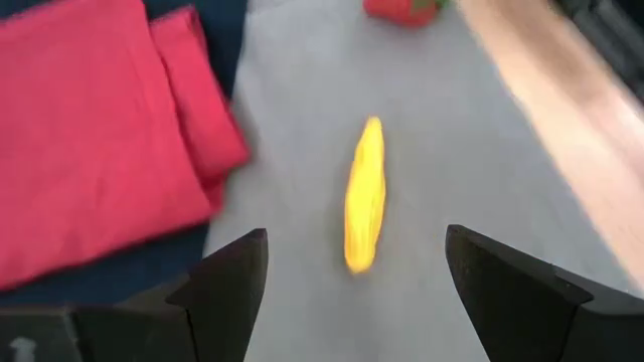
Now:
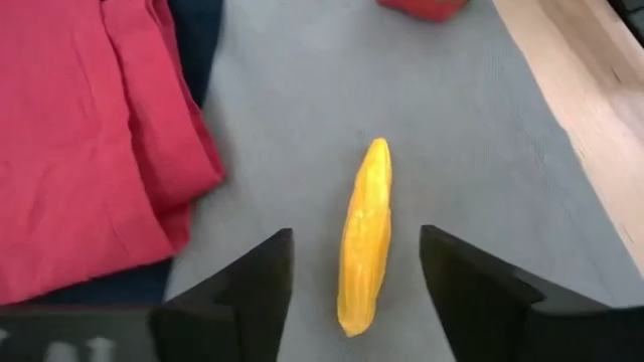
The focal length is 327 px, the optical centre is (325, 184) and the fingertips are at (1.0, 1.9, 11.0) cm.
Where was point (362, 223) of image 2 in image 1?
[361, 186]
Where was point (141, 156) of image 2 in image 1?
[186, 139]
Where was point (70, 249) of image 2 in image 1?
[130, 216]
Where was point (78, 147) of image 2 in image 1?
[135, 136]
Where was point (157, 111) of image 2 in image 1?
[197, 104]
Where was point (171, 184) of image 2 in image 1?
[210, 159]
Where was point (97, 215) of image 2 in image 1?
[152, 188]
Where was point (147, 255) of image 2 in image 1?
[192, 217]
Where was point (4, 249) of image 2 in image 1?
[77, 218]
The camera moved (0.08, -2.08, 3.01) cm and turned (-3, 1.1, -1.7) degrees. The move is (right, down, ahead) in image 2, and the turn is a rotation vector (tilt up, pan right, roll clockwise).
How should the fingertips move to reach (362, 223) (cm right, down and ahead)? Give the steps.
Same point in image 1: (361, 186)
Lens distortion: small
Corrected for the turn = (361, 186) rotated by (3, -1.1, 1.7) degrees = (355, 170)
Shift in y = 170 - 223 = -53 px
Pixels from centre = 170 - 184 = -14 px
Depth = (focal length * move down - pixels from centre * move ahead) / shift = (327 * (-2.08) - (-14) * 3.01) / (-53) = (-680.16 - (-42.14)) / (-53) = -638.02 / (-53) = 12.0 cm
Right of the camera = (x - centre x) * depth / focal length = (362 - 325) * 12.0 / 327 = 1.4 cm
Down from the camera = (y - centre y) * depth / focal length = (223 - 184) * 12.0 / 327 = 1.4 cm
Offset = (right, down, depth) - fingertips = (1.4, 1.4, 12.0) - (1.0, 1.9, 11.0) = (0.4, -0.5, 1.0) cm
Between the fingers? maybe
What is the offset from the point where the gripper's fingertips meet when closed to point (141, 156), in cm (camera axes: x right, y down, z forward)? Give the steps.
Same point in image 1: (186, 139)
Lens distortion: small
Corrected for the turn = (186, 139) rotated by (3, -1.1, 1.7) degrees = (179, 117)
Shift in y = 117 - 156 = -39 px
Pixels from centre = 117 - 184 = -67 px
Depth = (focal length * move down - pixels from centre * move ahead) / shift = (327 * (-2.08) - (-67) * 3.01) / (-39) = (-680.16 - (-201.67)) / (-39) = -478.49 / (-39) = 12.3 cm
Right of the camera = (x - centre x) * depth / focal length = (141 - 325) * 12.3 / 327 = -6.9 cm
Down from the camera = (y - centre y) * depth / focal length = (156 - 184) * 12.3 / 327 = -1.1 cm
Offset = (right, down, depth) - fingertips = (-6.9, -1.1, 12.3) - (1.0, 1.9, 11.0) = (-7.9, -3.0, 1.3) cm
Between the fingers? no
